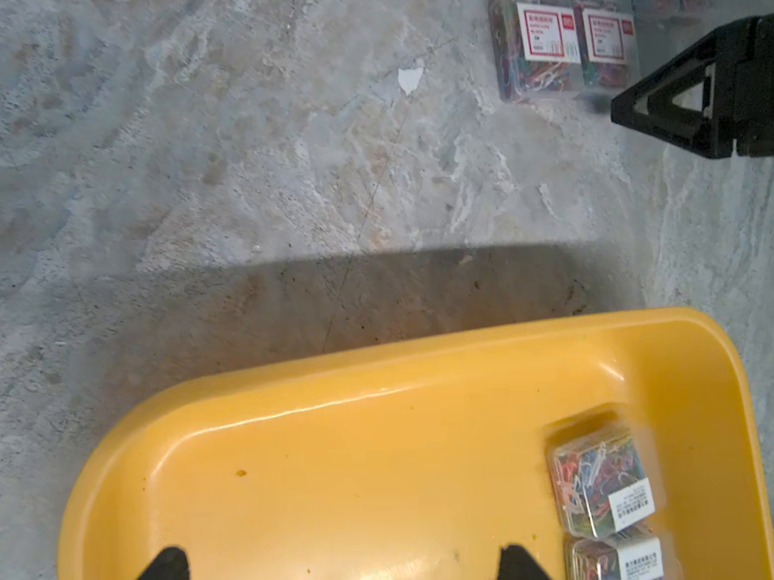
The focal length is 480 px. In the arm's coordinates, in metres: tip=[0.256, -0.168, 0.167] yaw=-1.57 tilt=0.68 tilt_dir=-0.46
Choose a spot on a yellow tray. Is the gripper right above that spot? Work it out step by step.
Yellow tray: pixel (343, 481)
Going straight down, the gripper lands at: (236, 442)
Gap right in the image: about 0.056 m
Gap up in the image: about -0.021 m
Image right, in the arm's axes = (cos(yaw), sin(yaw)) = (cos(-1.57), sin(-1.57)) = (0.001, -1.000)
Image up, in the arm's axes = (-sin(yaw), cos(yaw)) = (1.000, 0.001)
Move = gap right * image right + gap up * image up = 0.056 * (0.001, -1.000) + (-0.021) * (1.000, 0.001) = (-0.021, -0.056) m
New position = tip + move = (0.256, -0.168) + (-0.021, -0.056) = (0.235, -0.224) m
Length of the move = sqrt((-0.021)^2 + (-0.056)^2) = 0.060 m
Lined up (within 0.02 m)? 0.060 >= 0.02, so no
